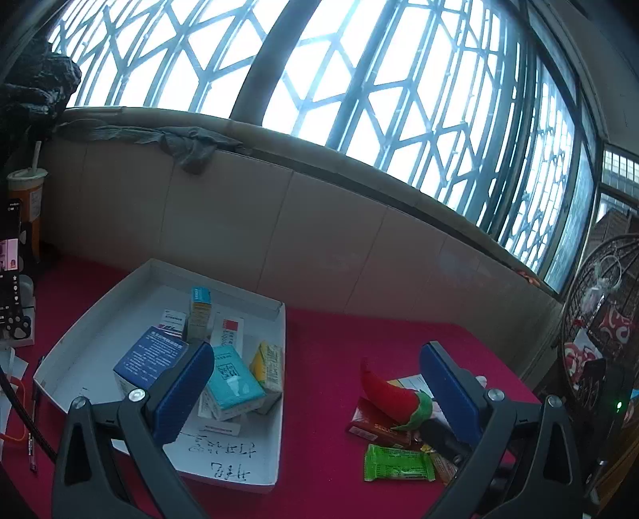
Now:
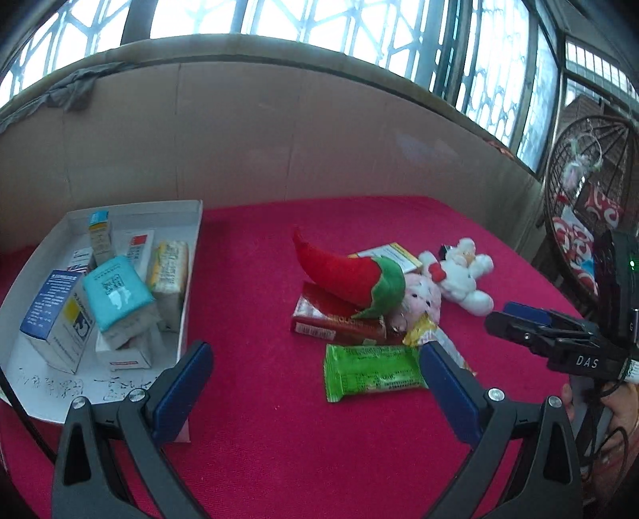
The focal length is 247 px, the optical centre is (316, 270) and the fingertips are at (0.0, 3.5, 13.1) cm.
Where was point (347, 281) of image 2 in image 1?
[394, 405]
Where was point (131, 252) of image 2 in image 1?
[225, 336]
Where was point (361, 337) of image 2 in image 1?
[393, 442]
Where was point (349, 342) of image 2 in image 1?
[385, 444]
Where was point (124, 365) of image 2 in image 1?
[216, 430]
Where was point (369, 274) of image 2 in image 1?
[411, 403]
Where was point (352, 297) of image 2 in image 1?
[395, 416]
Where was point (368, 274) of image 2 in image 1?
[410, 403]
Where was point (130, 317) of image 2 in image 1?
[246, 403]
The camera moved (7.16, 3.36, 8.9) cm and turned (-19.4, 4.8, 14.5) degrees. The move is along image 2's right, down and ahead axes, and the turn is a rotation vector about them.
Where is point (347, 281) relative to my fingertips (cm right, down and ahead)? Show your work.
In image 1: (394, 405)
Lens distortion: too large to triangulate
Depth ≈ 20.9 cm
Right of the camera = (x - centre x) × depth / focal length = (347 - 316) × 20.9 / 247 = 2.6 cm
Down from the camera = (y - centre y) × depth / focal length = (281 - 270) × 20.9 / 247 = 0.9 cm
From the fingertips = (right, down, depth) - fingertips = (2.6, 0.9, 20.9) - (0.0, 3.5, 13.1) = (2.6, -2.6, 7.8) cm
Would the fingertips close on that exact spot? no
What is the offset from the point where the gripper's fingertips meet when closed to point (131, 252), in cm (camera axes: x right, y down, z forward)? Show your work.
In image 1: (225, 336)
Lens distortion: too large to triangulate
Depth ≈ 21.3 cm
Right of the camera ≈ -20.2 cm
Down from the camera ≈ -1.9 cm
From the fingertips = (right, down, depth) - fingertips = (-20.2, -1.9, 21.3) - (0.0, 3.5, 13.1) = (-20.2, -5.4, 8.2) cm
Would the fingertips close on that exact spot? no
